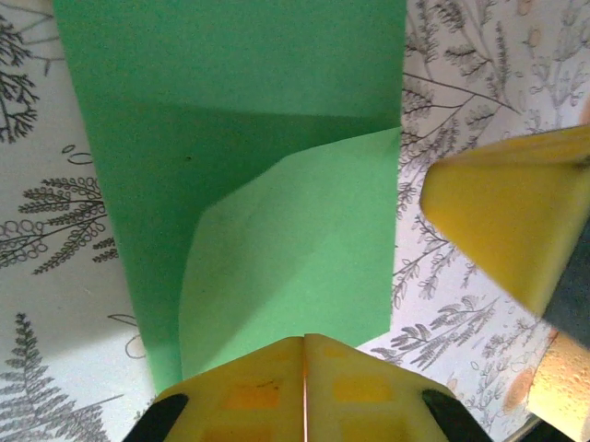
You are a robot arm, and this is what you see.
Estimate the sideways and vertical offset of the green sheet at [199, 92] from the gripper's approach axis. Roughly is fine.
left: 3 centimetres / up: 6 centimetres
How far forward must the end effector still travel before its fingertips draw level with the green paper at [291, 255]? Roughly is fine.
3 centimetres
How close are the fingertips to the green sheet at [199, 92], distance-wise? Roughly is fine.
7 centimetres
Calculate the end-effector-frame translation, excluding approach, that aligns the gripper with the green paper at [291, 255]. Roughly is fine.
left: 0 centimetres / up: 1 centimetre
